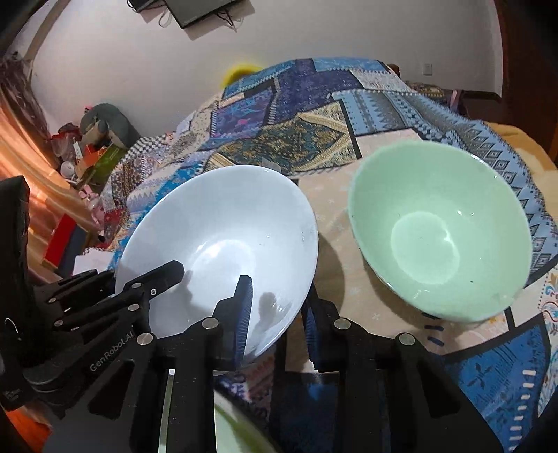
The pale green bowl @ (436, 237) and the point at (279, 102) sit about 17 in from each other.
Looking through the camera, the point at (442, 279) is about 5 in away.
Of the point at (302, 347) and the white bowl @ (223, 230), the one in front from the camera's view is the point at (302, 347).
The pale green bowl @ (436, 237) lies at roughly 5 in from the camera.
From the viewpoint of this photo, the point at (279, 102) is 16 in away.
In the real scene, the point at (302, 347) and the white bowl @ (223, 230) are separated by 4 in, point to point.
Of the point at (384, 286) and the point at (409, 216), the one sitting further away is the point at (409, 216).
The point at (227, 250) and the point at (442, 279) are 7 in apart.
